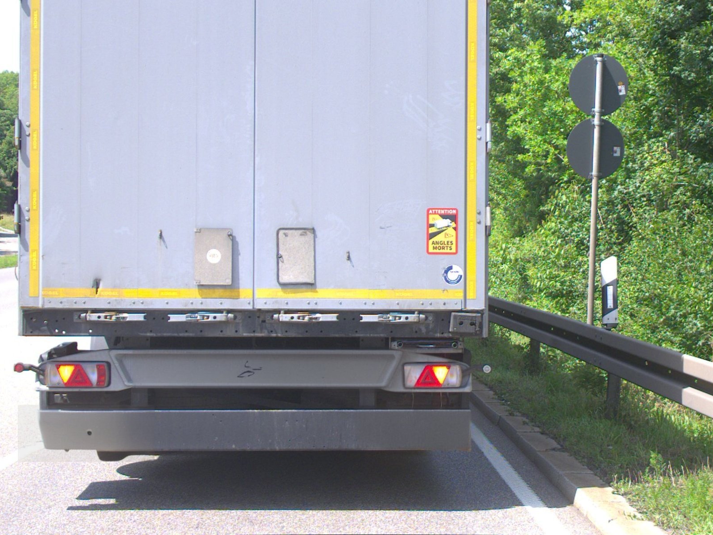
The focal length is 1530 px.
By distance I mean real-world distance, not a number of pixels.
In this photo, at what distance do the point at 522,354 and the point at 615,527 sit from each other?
423 inches

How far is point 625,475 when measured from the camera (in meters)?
9.12

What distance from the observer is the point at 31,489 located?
8.88 m

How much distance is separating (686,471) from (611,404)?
207cm

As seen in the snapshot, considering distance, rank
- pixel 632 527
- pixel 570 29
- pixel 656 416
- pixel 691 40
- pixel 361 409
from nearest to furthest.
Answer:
pixel 632 527 → pixel 361 409 → pixel 656 416 → pixel 691 40 → pixel 570 29

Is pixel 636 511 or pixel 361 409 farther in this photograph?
pixel 361 409

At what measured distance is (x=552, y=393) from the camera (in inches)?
545

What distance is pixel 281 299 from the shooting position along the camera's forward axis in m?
8.15

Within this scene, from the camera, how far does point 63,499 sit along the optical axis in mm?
8745

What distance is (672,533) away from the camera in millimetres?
7456

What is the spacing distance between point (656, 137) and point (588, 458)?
13.6 m

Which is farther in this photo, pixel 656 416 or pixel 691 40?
pixel 691 40

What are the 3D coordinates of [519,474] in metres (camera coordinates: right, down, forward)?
(1.06, 1.34, 9.95)

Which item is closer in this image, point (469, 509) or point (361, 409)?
point (469, 509)

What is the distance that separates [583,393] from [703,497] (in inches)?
233

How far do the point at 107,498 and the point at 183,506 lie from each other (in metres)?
0.46

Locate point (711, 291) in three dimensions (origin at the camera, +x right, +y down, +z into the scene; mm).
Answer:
(4100, 273, 17623)

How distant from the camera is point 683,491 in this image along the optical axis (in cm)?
851

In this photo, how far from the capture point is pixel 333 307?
327 inches

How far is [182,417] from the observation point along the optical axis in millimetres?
9098

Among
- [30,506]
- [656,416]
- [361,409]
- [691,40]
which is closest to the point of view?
[30,506]

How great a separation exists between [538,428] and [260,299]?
4067 mm

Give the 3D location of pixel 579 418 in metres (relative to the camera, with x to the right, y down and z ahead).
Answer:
(1.71, 1.15, 11.71)
